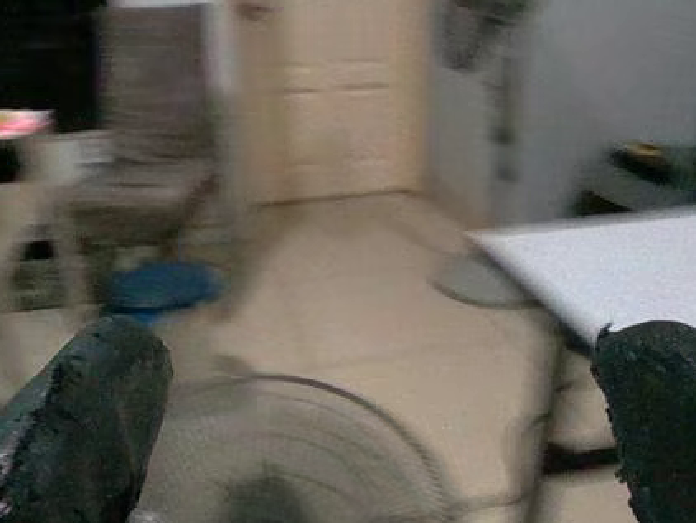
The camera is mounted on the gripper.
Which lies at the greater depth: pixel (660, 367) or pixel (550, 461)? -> Pixel (550, 461)
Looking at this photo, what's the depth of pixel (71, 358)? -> ~3.1 inches
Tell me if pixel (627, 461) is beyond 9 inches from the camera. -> Nope
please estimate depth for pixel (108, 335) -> ~3.4 inches
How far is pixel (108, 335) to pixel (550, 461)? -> ~23.4 inches
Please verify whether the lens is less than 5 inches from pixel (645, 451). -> Yep
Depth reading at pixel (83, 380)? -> ~3.0 inches
